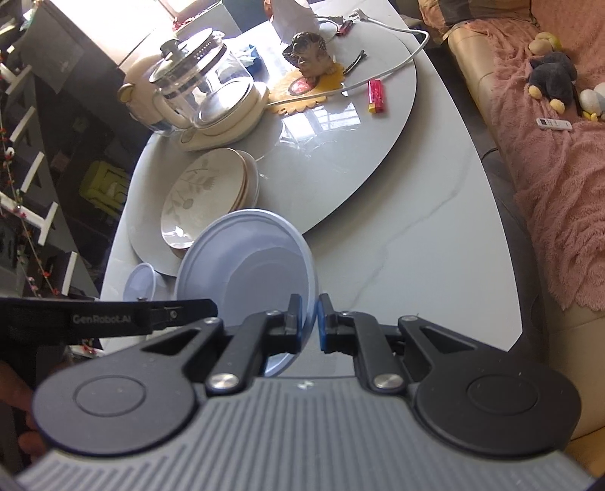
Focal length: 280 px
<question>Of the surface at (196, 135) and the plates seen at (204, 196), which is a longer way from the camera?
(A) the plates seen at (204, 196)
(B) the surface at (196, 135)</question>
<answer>B</answer>
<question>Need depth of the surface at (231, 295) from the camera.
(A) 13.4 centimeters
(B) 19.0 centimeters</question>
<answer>B</answer>
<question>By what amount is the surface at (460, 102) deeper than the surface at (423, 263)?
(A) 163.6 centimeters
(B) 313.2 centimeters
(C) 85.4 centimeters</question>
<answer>C</answer>
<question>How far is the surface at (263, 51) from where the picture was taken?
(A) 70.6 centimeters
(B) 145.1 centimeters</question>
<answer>A</answer>
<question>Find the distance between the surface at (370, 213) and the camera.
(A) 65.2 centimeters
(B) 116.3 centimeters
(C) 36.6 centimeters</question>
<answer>C</answer>
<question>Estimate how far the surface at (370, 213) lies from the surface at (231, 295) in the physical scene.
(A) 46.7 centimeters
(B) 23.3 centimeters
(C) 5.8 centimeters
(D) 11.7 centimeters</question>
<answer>B</answer>
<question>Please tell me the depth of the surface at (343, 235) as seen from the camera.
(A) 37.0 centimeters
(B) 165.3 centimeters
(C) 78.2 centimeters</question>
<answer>A</answer>
